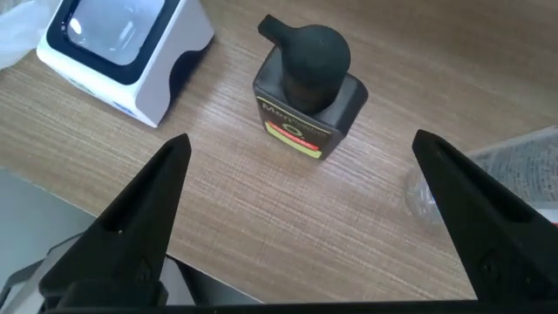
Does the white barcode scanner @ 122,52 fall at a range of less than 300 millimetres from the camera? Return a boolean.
True
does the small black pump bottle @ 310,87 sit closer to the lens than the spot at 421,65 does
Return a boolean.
True
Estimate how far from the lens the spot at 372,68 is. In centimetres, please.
26
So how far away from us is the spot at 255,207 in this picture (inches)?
10
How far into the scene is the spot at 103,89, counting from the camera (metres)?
0.22
